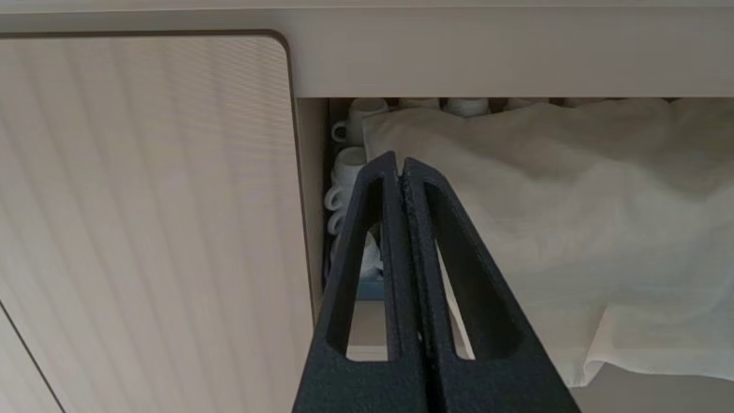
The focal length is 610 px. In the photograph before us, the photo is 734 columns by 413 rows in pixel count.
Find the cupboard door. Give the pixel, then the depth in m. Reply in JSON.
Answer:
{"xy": [76, 251], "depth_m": 0.714}

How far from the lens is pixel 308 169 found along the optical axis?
0.703 meters

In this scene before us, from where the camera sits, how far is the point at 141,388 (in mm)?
889

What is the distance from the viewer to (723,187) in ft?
2.583

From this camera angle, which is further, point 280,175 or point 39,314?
point 39,314

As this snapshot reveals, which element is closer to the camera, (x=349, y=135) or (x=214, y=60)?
(x=214, y=60)

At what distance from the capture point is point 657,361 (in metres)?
0.828

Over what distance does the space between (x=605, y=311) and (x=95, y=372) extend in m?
0.729

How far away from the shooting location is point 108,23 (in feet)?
1.772

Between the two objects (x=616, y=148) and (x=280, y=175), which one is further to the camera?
(x=616, y=148)

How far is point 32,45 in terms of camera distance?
54.9cm

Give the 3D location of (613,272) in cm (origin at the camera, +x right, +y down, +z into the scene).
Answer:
(33.6, 8.8, 83.7)

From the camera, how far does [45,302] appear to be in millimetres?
775

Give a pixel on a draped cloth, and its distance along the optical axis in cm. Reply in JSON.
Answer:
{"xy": [637, 231], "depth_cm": 80.9}

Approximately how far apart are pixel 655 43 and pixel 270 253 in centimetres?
45.2

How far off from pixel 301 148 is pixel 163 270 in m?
0.241

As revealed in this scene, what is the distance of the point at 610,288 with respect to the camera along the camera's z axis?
84.9 centimetres

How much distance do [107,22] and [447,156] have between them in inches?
18.18

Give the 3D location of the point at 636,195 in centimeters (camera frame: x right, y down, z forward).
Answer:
(34.7, -1.5, 79.2)
